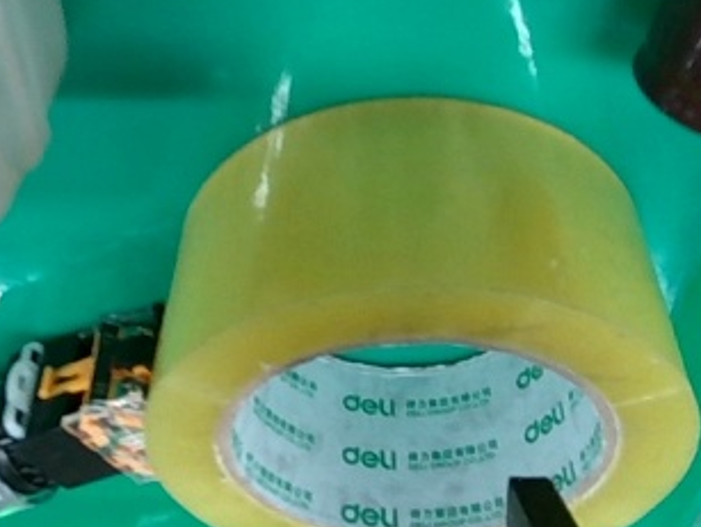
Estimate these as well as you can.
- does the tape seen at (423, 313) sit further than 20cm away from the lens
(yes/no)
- No.
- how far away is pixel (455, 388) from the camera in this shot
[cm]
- 23.5cm.
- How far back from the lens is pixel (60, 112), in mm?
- 175mm.
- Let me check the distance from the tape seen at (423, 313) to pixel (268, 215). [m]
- 0.035m.
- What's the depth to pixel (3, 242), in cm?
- 20.5cm.
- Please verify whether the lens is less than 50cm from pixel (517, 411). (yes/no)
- Yes.
